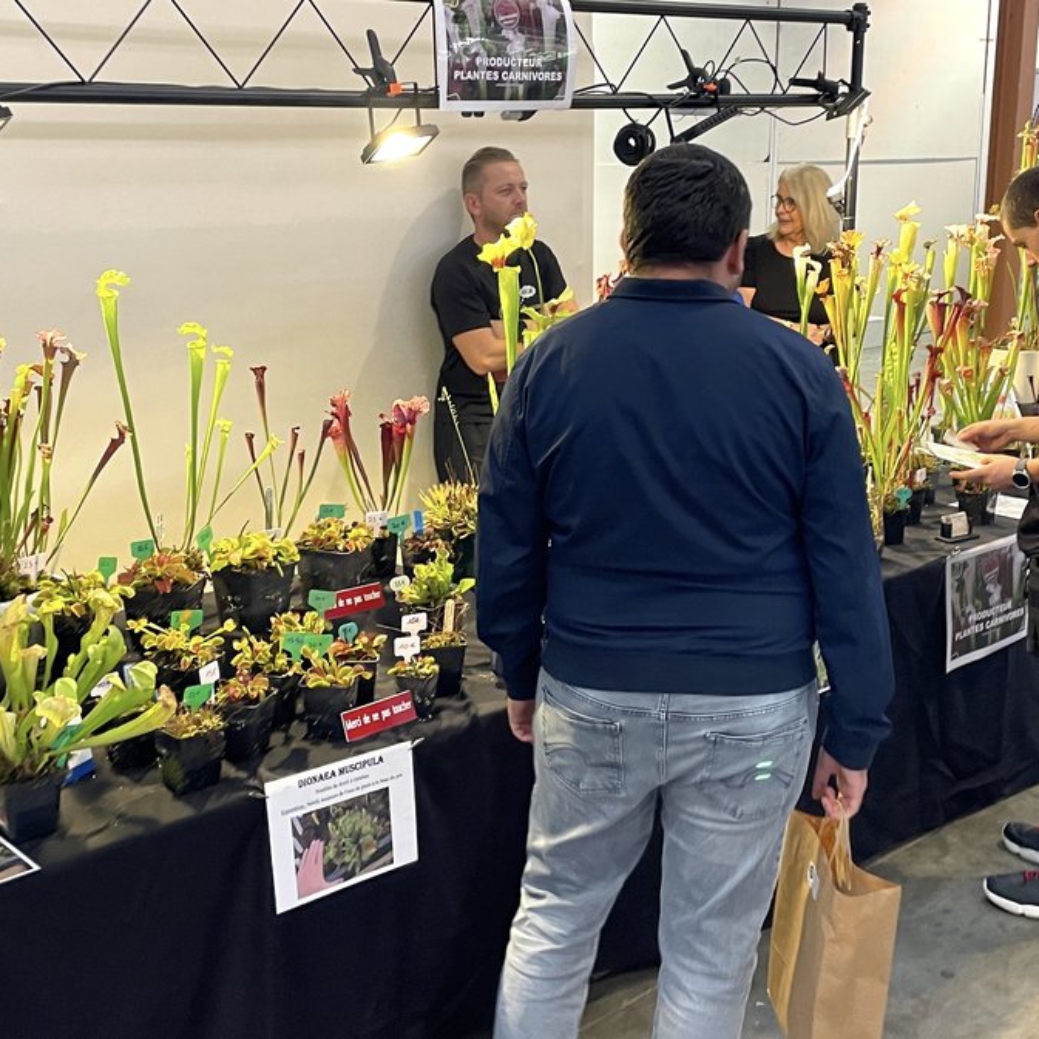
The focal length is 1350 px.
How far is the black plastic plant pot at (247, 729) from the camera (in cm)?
192.0
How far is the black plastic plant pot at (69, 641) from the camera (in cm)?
208.0
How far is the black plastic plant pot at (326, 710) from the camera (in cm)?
200.0
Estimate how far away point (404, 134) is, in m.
3.289
